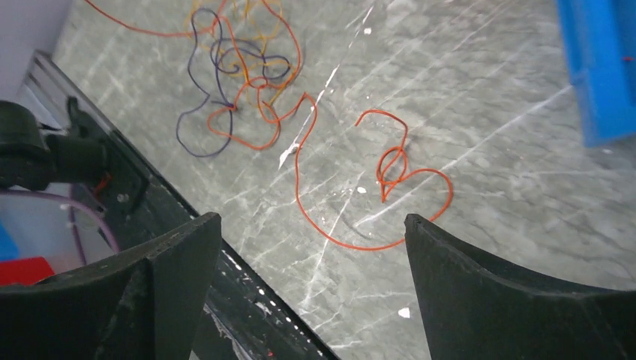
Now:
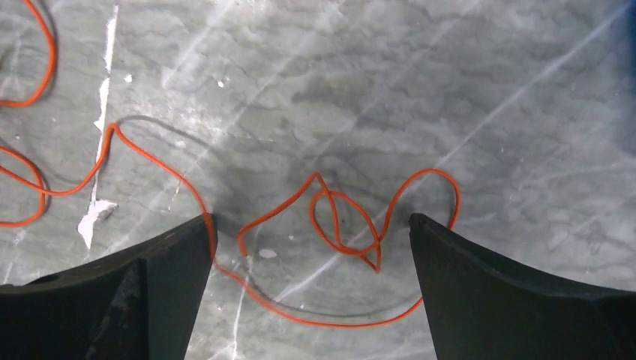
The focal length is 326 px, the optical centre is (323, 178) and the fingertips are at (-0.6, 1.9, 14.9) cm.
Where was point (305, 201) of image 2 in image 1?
[388, 161]
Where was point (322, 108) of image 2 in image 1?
[410, 113]
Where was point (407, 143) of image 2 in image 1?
[450, 137]
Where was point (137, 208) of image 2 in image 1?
[310, 150]
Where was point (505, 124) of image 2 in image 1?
[509, 134]
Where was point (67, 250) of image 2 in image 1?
[270, 167]
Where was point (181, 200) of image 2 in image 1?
[331, 150]
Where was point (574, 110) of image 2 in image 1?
[554, 131]
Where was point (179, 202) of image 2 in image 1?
[329, 150]
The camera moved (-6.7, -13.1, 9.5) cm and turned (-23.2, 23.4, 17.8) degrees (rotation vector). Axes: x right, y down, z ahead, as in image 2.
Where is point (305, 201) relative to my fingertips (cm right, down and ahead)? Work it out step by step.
Match in image 1: (388, 161)
Lens distortion: small
Corrected for the turn = (388, 161) rotated by (23.2, -23.4, -17.8) degrees = (220, 17)
Parallax in y = 17 - 201 = -184 px
Pixels from centre = 17 - 178 = -161 px
Depth = (focal length * move down - pixels from centre * move ahead) / parallax = (326 * (-13.1) - (-161) * 9.5) / (-184) = (-4270.6 - (-1529.5)) / (-184) = -2741.1 / (-184) = 14.9 cm
Right of the camera = (x - centre x) * depth / focal length = (305 - 323) * 14.9 / 326 = -0.8 cm
Down from the camera = (y - centre y) * depth / focal length = (201 - 178) * 14.9 / 326 = 1.1 cm
From the fingertips = (right, down, depth) - fingertips = (-0.8, 1.1, 14.9) - (-0.6, 1.9, 14.9) = (-0.2, -0.8, 0.0) cm
Between the fingers? maybe
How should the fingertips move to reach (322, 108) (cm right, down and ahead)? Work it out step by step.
Match in image 1: (410, 113)
Lens distortion: small
Corrected for the turn = (410, 113) rotated by (23.2, -23.4, -17.8) degrees = (226, -51)
Parallax in y = -51 - 108 = -159 px
Pixels from centre = -51 - 178 = -229 px
Depth = (focal length * move down - pixels from centre * move ahead) / parallax = (326 * (-13.1) - (-229) * 9.5) / (-159) = (-4270.6 - (-2175.5)) / (-159) = -2095.1 / (-159) = 13.2 cm
Right of the camera = (x - centre x) * depth / focal length = (322 - 323) * 13.2 / 326 = 0.0 cm
Down from the camera = (y - centre y) * depth / focal length = (108 - 178) * 13.2 / 326 = -2.8 cm
From the fingertips = (right, down, depth) - fingertips = (0.0, -2.8, 13.2) - (-0.6, 1.9, 14.9) = (0.6, -4.7, -1.7) cm
Between the fingers? no
